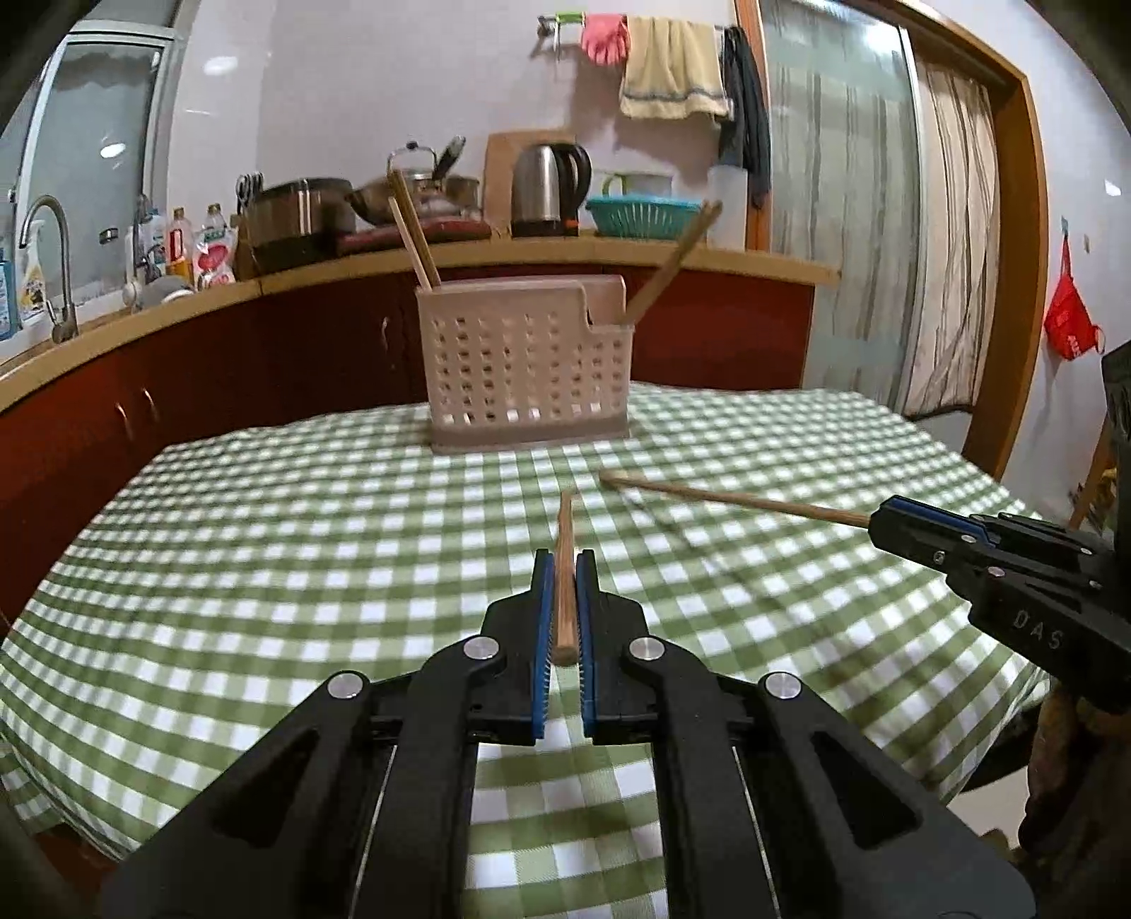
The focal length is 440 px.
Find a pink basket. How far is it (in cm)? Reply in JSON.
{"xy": [524, 358], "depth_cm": 35.3}
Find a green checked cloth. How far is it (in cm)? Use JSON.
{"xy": [256, 563], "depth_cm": 23.6}
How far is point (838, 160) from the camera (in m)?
1.10
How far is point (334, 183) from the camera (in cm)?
81.6
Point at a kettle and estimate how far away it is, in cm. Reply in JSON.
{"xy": [551, 180], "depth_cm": 77.4}
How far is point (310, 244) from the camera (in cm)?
81.3
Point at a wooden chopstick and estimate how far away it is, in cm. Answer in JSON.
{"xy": [712, 208], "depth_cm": 28.6}
